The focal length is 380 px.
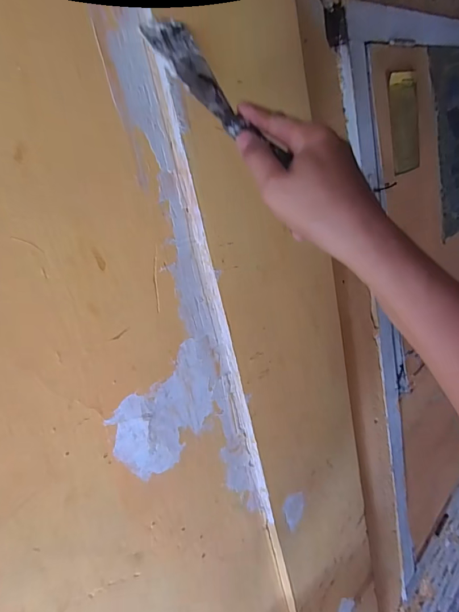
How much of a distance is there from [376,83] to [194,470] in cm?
65.7

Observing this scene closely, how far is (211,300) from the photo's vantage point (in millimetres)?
428

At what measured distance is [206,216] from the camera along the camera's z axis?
0.395 m

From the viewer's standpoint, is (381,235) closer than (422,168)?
Yes

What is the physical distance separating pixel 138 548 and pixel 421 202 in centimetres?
76.2

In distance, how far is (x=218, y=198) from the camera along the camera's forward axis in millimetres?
402

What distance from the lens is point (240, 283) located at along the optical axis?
43.4cm

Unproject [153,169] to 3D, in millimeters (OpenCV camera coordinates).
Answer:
(-73, -130, 366)

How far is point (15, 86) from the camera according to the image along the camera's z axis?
11.28 inches

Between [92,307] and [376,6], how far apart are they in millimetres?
673

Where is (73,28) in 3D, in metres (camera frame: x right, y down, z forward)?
(-0.125, -0.222, 0.308)

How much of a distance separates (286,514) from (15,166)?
0.522 meters

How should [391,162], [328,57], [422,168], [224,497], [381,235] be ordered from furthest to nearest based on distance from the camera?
[422,168] → [391,162] → [328,57] → [224,497] → [381,235]

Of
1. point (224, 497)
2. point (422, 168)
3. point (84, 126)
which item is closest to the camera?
point (84, 126)

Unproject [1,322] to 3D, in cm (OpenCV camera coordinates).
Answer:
(-17.4, 1.2, 29.4)

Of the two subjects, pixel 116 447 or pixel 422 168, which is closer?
pixel 116 447

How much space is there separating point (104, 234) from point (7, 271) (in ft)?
0.276

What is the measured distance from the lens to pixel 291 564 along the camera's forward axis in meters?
0.554

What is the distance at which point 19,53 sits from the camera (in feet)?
0.939

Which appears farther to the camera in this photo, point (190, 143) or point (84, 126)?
point (190, 143)

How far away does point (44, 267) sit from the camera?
309mm

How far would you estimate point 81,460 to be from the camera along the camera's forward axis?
0.346 meters

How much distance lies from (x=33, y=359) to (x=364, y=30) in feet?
2.222
